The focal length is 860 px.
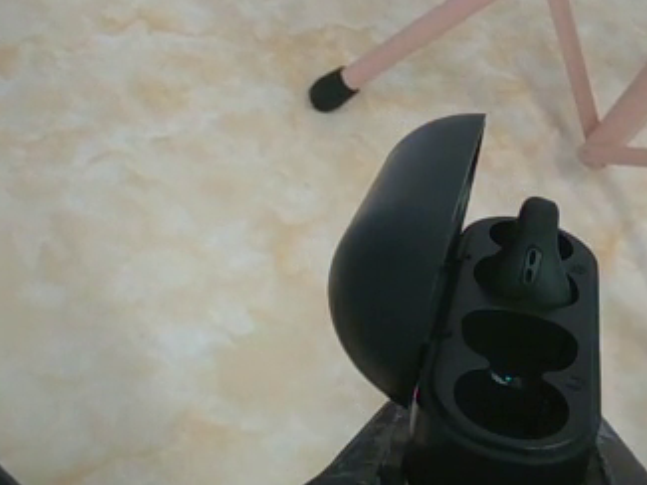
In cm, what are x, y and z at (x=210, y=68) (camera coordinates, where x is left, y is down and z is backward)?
(6.0, -9.6, -50.9)

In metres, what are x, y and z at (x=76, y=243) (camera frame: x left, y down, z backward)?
(0.110, 0.002, -0.425)

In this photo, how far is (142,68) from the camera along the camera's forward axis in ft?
1.628

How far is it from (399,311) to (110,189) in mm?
361

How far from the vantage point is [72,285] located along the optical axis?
0.413 meters

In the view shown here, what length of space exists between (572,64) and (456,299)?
399mm

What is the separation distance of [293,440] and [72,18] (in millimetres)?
261

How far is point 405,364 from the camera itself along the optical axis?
104 millimetres

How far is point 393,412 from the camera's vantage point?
134mm

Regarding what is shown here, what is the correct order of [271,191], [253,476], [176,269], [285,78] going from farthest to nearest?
1. [285,78]
2. [271,191]
3. [176,269]
4. [253,476]

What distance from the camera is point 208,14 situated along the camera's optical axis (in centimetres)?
53.2

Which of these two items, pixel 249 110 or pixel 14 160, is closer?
pixel 14 160

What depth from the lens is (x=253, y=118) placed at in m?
0.497

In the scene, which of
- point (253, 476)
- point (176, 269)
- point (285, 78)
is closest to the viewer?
point (253, 476)

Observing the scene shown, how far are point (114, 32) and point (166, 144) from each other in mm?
77

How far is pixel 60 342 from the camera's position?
15.57 inches

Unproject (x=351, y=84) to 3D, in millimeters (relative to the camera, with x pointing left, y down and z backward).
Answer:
(-18, -87, -496)

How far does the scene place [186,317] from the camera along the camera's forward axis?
41.8 cm

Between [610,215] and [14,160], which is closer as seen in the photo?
[14,160]

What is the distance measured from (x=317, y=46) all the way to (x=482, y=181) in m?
0.130

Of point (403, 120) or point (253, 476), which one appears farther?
point (403, 120)

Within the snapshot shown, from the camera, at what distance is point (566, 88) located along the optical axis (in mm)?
594
